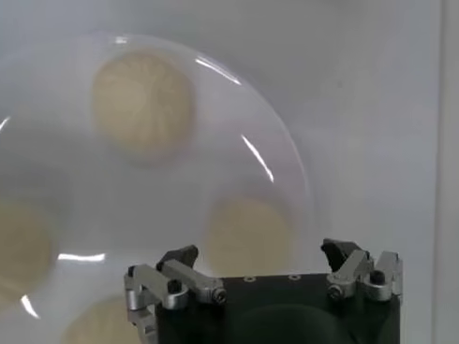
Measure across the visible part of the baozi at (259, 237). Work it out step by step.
True span ~ 8.6 cm
Edges: (207, 237), (292, 237)
Apparent span = 292 - 207 = 85 px
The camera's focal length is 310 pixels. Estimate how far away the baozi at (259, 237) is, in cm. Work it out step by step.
Depth = focal length * true span / apparent span = 310 * 8.6 / 85 = 31.4 cm
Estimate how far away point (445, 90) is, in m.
0.409
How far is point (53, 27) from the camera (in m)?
0.259
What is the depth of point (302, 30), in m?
0.347
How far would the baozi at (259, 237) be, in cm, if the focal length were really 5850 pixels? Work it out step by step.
Depth = focal length * true span / apparent span = 5850 * 8.6 / 85 = 591.9 cm
